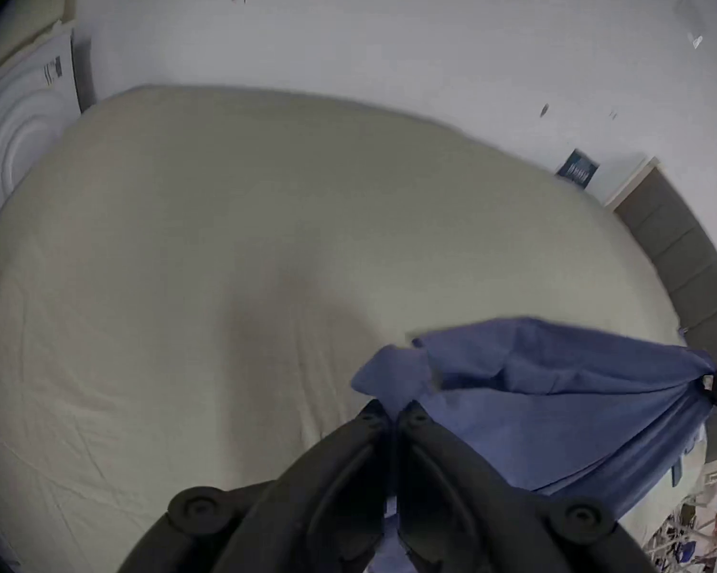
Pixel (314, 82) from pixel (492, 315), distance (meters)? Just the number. 0.756
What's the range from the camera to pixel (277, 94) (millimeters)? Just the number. 589
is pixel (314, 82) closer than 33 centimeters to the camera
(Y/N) N.
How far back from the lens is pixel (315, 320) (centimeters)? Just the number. 29.1
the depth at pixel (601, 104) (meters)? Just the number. 0.518
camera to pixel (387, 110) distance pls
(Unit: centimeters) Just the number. 65.9
